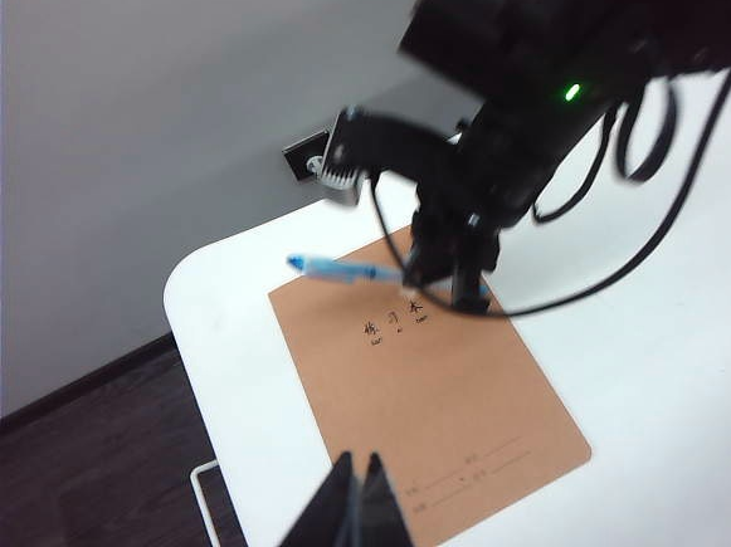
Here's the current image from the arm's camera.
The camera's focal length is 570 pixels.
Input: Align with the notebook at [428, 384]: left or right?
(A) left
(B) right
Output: (B) right
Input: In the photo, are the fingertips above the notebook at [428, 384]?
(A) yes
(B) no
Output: (B) no
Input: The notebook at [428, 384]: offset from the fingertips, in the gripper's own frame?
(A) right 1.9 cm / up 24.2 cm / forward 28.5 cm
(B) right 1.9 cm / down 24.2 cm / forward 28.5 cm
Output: (B) right 1.9 cm / down 24.2 cm / forward 28.5 cm
